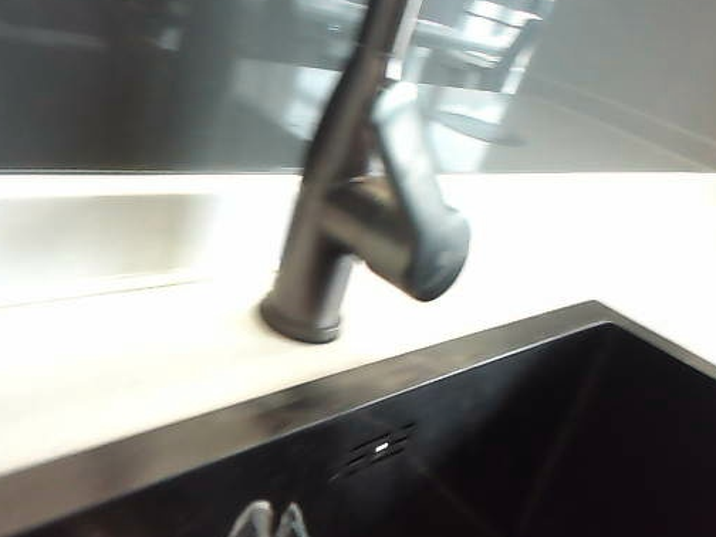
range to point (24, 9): 26.2 cm
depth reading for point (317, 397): 28.4 cm
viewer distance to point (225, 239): 36.0 cm
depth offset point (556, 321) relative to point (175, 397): 16.7 cm
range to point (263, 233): 37.5 cm
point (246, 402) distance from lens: 26.7 cm
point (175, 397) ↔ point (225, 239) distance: 11.7 cm
